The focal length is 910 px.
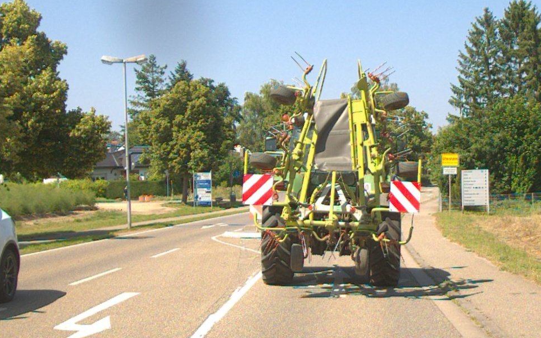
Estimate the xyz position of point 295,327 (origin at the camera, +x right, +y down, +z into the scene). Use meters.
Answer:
(0.29, 1.75, 10.48)

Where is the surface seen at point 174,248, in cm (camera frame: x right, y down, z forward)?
(-249, 199, 2394)

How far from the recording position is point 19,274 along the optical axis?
1311 centimetres

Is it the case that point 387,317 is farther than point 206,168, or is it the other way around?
point 206,168

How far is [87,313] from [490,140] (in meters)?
43.9

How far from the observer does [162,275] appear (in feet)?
55.6

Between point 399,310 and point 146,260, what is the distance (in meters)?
9.36

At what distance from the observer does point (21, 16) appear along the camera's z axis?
115 ft

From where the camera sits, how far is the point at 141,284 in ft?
50.0

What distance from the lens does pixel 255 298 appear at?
43.2 feet

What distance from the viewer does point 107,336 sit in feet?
32.3

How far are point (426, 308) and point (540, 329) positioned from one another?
2.46 m

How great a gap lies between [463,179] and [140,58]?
19833mm

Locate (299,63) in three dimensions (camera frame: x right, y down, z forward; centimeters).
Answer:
(43, -147, 1336)

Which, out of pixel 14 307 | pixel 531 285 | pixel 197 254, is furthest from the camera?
pixel 197 254

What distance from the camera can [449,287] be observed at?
48.3ft

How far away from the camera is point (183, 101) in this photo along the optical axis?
7396 centimetres

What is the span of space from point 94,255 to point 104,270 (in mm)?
3992

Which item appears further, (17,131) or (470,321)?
(17,131)

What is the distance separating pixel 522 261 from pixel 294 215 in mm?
8033

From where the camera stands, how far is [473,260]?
19253 mm

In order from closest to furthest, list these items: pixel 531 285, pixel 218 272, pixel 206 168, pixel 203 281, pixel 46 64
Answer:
pixel 531 285
pixel 203 281
pixel 218 272
pixel 46 64
pixel 206 168

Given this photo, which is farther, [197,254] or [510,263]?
[197,254]
